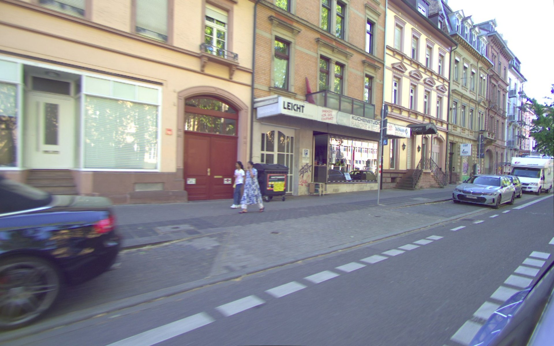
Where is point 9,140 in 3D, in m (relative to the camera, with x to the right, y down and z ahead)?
(-7.25, -0.77, 7.88)

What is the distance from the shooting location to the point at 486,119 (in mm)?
31490

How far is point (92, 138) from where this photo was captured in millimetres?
8404

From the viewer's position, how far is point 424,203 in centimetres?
1232

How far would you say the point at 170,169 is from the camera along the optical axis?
9.83 metres

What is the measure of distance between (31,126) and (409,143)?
21.1 m

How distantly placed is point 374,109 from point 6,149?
15.0m

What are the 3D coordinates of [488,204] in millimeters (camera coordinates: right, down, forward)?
(9990, 1566, 13289)

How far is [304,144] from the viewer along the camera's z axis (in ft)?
45.7

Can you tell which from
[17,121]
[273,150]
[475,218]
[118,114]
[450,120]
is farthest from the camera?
[450,120]

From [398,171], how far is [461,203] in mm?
6402

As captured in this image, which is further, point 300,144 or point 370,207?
point 300,144

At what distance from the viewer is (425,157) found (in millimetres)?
23383

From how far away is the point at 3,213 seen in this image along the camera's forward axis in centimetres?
271

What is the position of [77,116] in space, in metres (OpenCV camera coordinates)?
(-6.05, -1.58, 8.83)

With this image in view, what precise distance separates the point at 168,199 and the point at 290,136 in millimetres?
6493

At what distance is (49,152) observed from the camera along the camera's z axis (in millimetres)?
8501

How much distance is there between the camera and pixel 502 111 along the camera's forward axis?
116ft

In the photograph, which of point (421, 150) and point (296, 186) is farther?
point (421, 150)

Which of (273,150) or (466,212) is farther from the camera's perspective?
(273,150)

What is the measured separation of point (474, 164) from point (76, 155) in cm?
3406

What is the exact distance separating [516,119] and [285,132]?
42142 millimetres

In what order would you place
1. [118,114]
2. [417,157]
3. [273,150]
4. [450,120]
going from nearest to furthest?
[118,114], [273,150], [417,157], [450,120]
